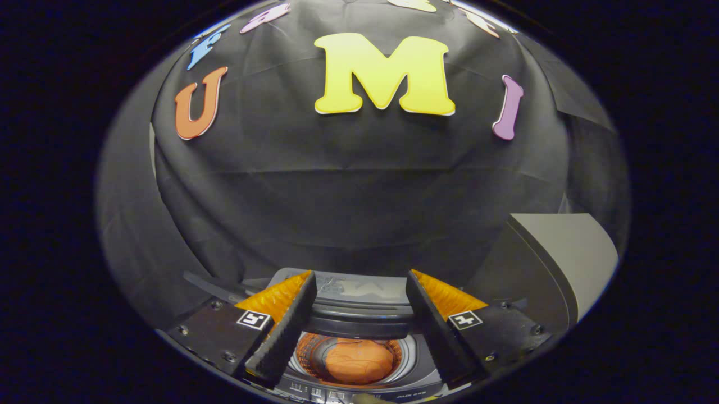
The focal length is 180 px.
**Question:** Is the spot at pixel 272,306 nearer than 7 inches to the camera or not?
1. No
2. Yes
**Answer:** 2. Yes

